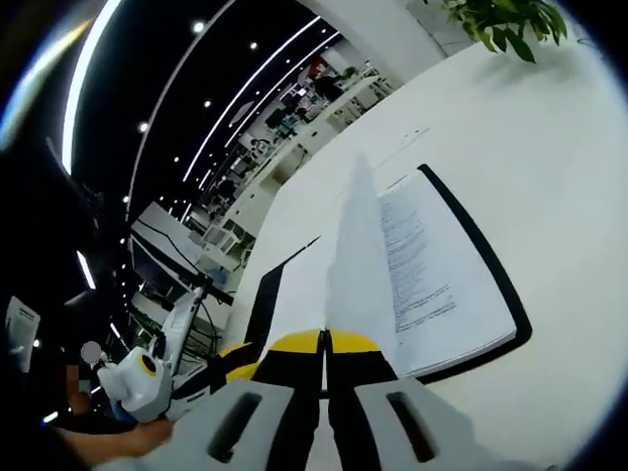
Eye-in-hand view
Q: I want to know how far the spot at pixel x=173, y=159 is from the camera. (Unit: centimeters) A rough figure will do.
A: Around 402 cm.
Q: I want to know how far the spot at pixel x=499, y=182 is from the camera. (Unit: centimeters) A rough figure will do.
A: Around 18 cm.
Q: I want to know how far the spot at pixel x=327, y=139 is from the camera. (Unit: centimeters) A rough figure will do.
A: Around 217 cm.
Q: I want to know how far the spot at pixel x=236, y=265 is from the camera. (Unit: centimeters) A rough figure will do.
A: Around 346 cm.
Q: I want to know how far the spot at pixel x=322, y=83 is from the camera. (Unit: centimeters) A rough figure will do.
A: Around 361 cm.
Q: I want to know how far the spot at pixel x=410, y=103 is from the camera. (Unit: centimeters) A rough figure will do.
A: Around 56 cm.
